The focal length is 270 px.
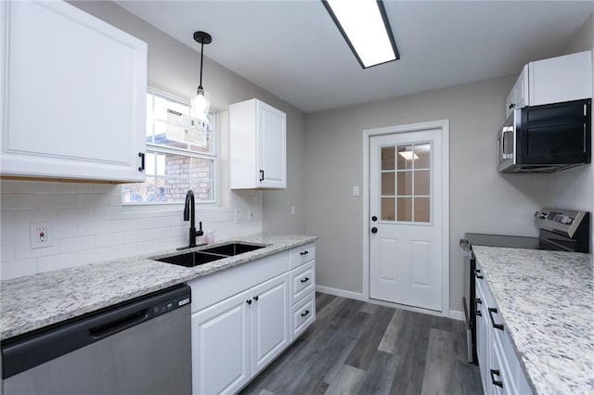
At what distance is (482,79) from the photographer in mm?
2691

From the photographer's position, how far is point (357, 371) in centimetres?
201

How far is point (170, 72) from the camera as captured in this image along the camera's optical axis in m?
2.01

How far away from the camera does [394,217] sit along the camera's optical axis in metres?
3.22

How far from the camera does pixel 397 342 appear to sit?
2.39 meters

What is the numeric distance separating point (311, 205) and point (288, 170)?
2.13 feet

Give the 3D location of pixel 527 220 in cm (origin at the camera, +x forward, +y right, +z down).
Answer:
(254, 217, 21)

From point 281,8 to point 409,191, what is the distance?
230 centimetres

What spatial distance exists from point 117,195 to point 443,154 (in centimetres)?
300

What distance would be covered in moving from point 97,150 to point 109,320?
2.62 ft

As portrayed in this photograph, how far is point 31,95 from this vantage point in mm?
1107

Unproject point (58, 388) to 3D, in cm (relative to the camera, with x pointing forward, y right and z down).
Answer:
(91, -80, 64)

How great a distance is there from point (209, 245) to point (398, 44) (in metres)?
2.15

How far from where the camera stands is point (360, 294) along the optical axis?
337cm

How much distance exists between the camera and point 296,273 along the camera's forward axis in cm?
228

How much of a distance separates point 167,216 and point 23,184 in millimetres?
781

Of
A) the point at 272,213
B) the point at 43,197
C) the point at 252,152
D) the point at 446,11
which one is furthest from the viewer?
the point at 272,213

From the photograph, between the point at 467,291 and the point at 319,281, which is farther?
the point at 319,281

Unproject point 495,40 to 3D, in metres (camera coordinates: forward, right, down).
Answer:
(2.03, 1.49, -1.18)

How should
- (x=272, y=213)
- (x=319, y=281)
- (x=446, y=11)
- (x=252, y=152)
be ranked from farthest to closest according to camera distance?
(x=319, y=281) → (x=272, y=213) → (x=252, y=152) → (x=446, y=11)

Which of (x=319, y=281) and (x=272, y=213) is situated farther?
(x=319, y=281)

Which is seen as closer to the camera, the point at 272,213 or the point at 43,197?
the point at 43,197

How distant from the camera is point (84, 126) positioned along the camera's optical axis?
1271mm
